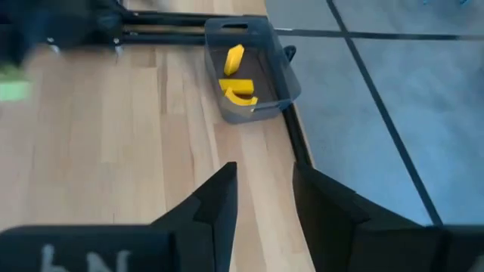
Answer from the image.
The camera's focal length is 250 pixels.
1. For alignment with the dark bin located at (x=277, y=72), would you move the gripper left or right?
Right, that's it.
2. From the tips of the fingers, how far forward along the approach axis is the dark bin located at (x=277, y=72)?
17.0 in in the pointing direction.
